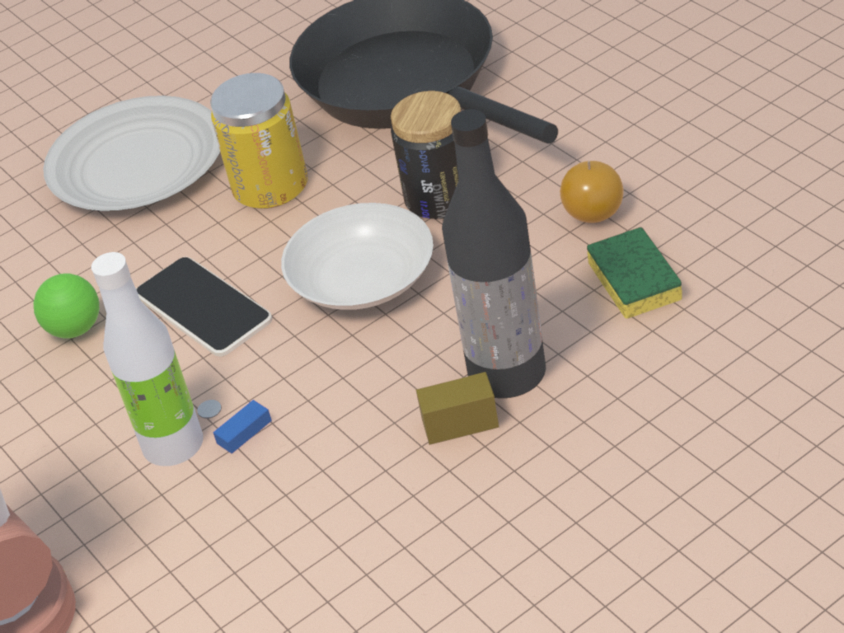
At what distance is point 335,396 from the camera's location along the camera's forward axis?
165.0cm

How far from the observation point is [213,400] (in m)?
1.666

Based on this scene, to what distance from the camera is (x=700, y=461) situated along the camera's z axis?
1.525 m

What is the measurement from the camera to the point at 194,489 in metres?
1.588

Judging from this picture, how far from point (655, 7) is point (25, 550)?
1.048m

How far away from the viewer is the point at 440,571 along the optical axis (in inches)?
58.17

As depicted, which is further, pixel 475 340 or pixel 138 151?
pixel 138 151

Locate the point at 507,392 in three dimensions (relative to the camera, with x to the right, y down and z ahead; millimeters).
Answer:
(80, 72, 1611)

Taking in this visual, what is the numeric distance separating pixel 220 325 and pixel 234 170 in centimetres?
19.8

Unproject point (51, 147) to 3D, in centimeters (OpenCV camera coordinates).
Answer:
(-42.9, -19.5, 197.6)

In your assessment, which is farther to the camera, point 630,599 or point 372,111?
point 372,111

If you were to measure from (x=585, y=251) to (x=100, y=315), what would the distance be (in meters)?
0.510

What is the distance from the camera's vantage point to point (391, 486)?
5.106 ft

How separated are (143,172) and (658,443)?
722 mm

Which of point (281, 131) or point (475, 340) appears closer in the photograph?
point (475, 340)

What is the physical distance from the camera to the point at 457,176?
5.855 ft

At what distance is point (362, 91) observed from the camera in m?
2.003

